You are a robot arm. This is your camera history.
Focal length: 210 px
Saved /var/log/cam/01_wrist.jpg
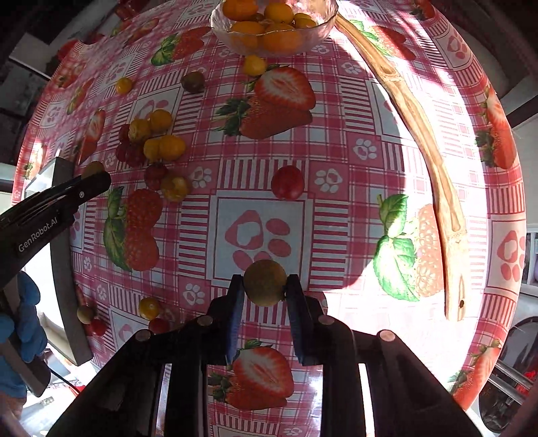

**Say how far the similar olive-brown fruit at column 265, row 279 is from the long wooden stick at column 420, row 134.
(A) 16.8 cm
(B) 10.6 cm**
(A)

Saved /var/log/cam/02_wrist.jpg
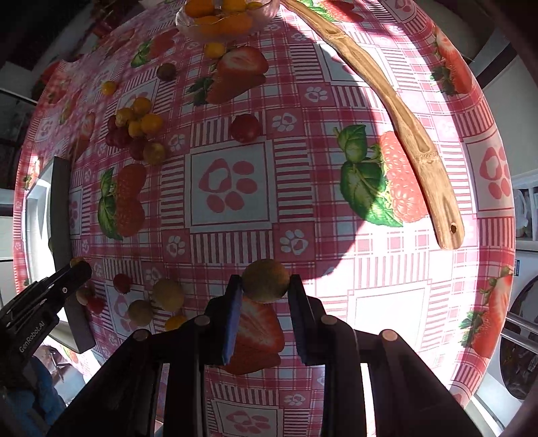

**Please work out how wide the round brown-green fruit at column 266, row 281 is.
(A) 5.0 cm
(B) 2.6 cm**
(B)

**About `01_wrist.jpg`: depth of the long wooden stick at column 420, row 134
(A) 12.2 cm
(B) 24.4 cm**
(A)

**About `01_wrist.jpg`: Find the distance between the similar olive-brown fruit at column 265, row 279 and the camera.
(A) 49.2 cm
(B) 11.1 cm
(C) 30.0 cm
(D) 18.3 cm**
(B)

